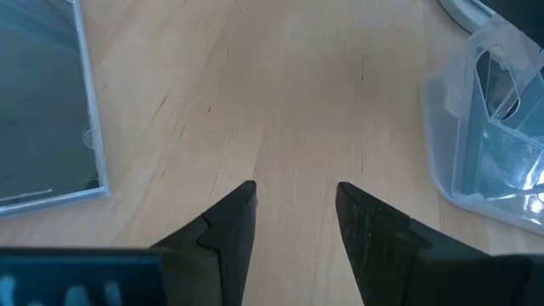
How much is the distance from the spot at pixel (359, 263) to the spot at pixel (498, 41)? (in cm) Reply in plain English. Straight-line distance, the spot at pixel (359, 263) to the spot at pixel (498, 41): 19.7 cm.
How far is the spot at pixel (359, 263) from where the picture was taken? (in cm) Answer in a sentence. Relative to the camera, the spot at pixel (359, 263) sits at a depth of 8.3 cm.
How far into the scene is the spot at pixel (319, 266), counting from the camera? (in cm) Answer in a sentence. The spot at pixel (319, 266) lies at roughly 14.4 cm from the camera.
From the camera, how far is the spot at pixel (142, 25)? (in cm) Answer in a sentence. The scene depth at the spot at pixel (142, 25) is 15.8 cm.
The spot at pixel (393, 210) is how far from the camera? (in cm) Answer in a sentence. Looking through the camera, the spot at pixel (393, 210) is about 7.7 cm away.
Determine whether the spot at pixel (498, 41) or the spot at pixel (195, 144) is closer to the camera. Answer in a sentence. When the spot at pixel (498, 41) and the spot at pixel (195, 144) are compared by distance to the camera, the closer is the spot at pixel (195, 144).
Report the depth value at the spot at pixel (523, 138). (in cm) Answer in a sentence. From where the picture was taken, the spot at pixel (523, 138) is about 16.3 cm away.
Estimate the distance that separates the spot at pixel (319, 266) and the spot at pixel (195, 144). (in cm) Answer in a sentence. Measured in 3D, the distance from the spot at pixel (319, 266) to the spot at pixel (195, 144) is 9.1 cm.
